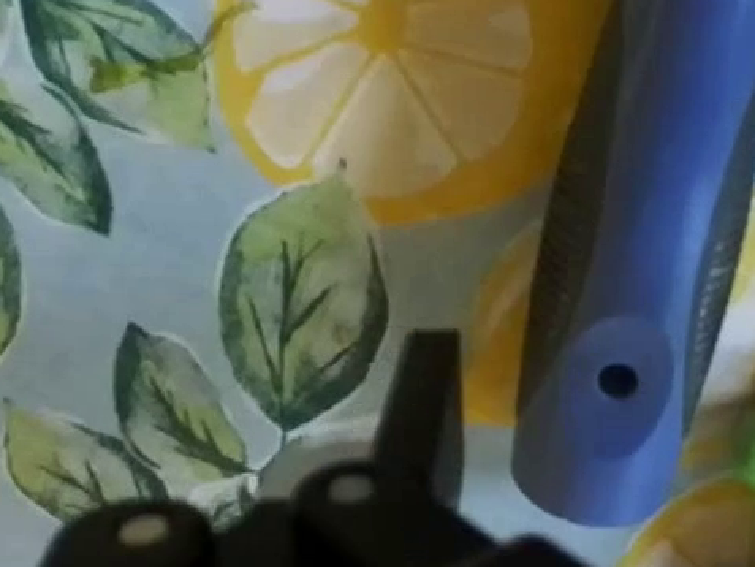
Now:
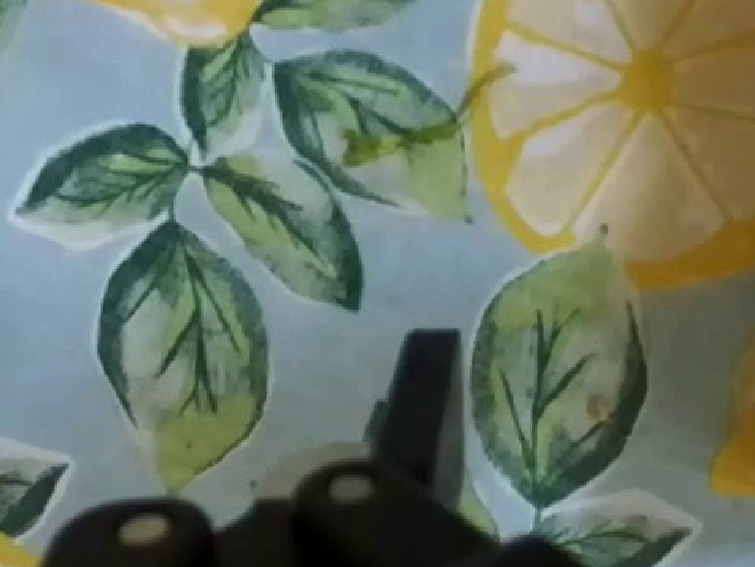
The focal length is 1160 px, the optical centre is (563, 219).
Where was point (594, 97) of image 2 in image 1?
[332, 36]
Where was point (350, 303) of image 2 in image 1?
[100, 226]
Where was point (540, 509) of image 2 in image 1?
[286, 430]
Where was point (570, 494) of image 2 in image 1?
[315, 417]
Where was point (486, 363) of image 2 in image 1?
[234, 289]
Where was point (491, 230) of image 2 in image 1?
[233, 160]
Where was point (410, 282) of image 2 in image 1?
[157, 208]
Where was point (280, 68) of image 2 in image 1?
out of view
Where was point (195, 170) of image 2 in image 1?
out of view
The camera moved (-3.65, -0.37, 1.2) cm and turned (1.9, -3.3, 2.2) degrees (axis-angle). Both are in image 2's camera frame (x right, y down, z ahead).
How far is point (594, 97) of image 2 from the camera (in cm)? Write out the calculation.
Same point in image 1: (332, 36)
Lens distortion: small
Corrected for the turn = (332, 36) rotated by (-1.9, 3.3, -2.2) degrees = (396, 84)
Parallax in x = 396 - 594 = -198 px
Pixels from centre = 396 - 563 = -167 px
Depth = (focal length * move right - pixels from centre * move ahead) / parallax = (1160 * (-3.65) - (-167) * 1.2) / (-198) = (-4234 - (-200.4)) / (-198) = -4033.6 / (-198) = 20.4 cm
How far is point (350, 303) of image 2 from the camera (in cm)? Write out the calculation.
Same point in image 1: (100, 226)
Lens distortion: small
Corrected for the turn = (100, 226) rotated by (-1.9, 3.3, -2.2) degrees = (177, 280)
Parallax in x = 177 - 350 = -173 px
Pixels from centre = 177 - 563 = -386 px
Depth = (focal length * move right - pixels from centre * move ahead) / parallax = (1160 * (-3.65) - (-386) * 1.2) / (-173) = (-4234 - (-463.2)) / (-173) = -3770.8 / (-173) = 21.8 cm
